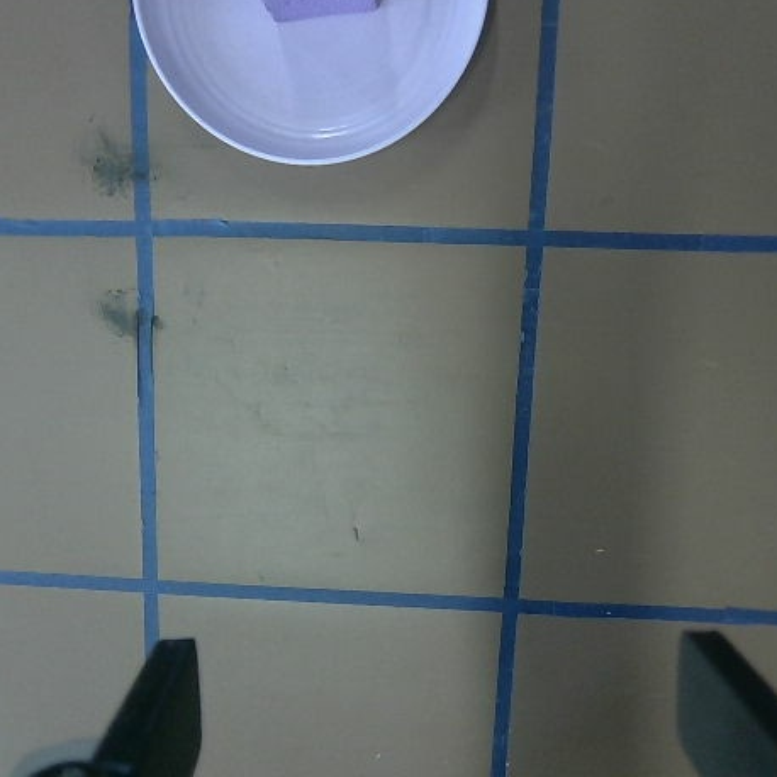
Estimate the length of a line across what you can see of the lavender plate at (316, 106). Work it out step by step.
Real size ≈ 17.6 cm
Edges: (153, 64), (467, 64)
Size in pixels = 467 - 153 = 314 px
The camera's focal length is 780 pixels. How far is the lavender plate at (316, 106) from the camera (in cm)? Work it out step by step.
Depth = focal length · real size / size in pixels = 780 · 17.6 / 314 = 43.7 cm
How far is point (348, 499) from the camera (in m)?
0.51
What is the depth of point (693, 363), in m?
0.48
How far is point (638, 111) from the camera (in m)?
0.46
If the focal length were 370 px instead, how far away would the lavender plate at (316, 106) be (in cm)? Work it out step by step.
Depth = focal length · real size / size in pixels = 370 · 17.6 / 314 = 20.7 cm
